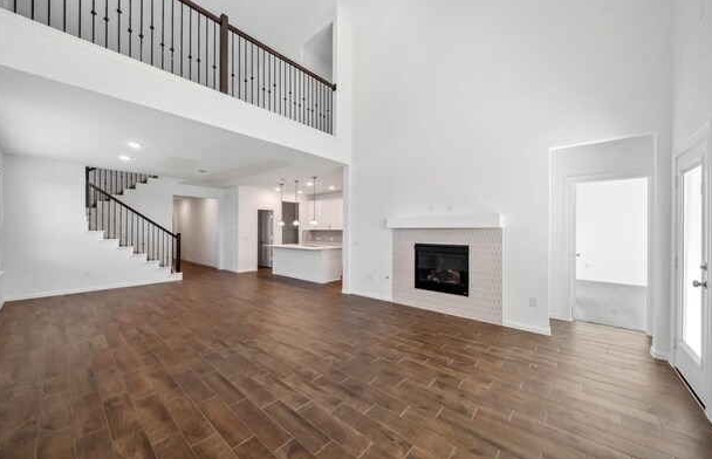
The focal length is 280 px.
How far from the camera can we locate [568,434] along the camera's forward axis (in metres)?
1.80

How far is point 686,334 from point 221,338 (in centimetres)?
466

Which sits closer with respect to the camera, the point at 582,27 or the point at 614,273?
the point at 582,27

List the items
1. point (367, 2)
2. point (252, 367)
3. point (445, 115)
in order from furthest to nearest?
point (367, 2) > point (445, 115) > point (252, 367)

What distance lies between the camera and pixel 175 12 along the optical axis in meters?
5.72

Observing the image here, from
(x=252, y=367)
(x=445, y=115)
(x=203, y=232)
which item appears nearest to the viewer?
(x=252, y=367)

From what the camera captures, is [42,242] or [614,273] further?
[614,273]

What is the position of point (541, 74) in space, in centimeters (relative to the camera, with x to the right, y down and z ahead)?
(237, -198, 362)

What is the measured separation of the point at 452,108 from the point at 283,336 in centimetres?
409

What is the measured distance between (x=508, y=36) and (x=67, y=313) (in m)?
7.61

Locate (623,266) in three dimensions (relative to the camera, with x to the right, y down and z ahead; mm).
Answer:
(6382, 885, 6785)

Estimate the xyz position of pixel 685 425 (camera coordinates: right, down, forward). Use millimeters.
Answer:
(2226, 1328, 1926)

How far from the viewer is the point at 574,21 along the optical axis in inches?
134

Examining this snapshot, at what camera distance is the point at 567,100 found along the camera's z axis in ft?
11.3

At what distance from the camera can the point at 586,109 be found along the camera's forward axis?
3.34m

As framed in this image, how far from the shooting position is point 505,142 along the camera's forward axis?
3887 millimetres

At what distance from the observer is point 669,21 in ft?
9.60

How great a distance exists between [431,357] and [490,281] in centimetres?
175

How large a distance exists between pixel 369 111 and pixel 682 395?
17.7ft

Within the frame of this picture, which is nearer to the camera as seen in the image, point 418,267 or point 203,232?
point 418,267

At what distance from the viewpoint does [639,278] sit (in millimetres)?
6620

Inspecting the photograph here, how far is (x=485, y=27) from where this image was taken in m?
4.05

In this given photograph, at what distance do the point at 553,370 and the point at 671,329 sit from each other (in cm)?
136
